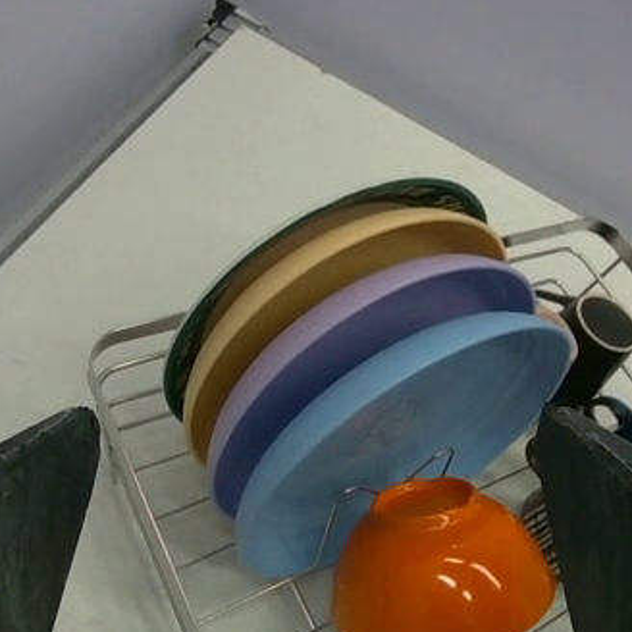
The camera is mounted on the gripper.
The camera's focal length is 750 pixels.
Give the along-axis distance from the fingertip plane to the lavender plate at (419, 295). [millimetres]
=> 151 millimetres
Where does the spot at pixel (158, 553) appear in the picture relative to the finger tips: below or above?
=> below
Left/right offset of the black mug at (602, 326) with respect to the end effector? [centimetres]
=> right by 17.7 centimetres
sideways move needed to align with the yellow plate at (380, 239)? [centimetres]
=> right by 2.2 centimetres
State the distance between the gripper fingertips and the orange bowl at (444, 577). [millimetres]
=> 224 millimetres
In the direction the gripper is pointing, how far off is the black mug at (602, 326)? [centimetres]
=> 25.9 centimetres
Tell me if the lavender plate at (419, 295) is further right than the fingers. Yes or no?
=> yes
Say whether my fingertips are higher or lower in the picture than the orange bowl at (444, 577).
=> higher
